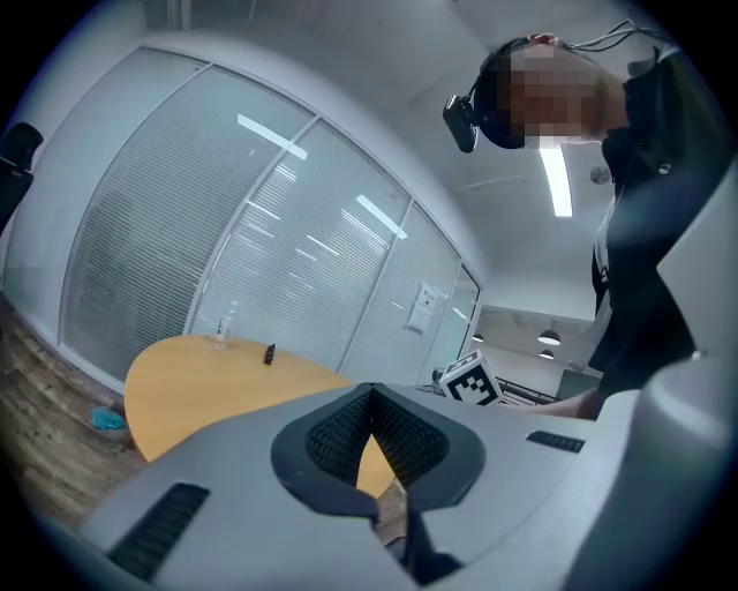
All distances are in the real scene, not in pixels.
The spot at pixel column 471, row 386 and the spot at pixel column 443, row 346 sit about 2.3 m from each other.
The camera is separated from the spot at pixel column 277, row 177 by 0.9 m.
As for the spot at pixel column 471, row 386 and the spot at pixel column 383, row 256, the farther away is the spot at pixel column 383, row 256.
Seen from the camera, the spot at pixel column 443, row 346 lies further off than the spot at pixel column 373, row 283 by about 0.8 m.
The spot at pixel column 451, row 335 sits 2.3 m from the camera.
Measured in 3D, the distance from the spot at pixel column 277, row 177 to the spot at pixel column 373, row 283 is 1.1 m.
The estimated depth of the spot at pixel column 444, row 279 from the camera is 2.0 m.
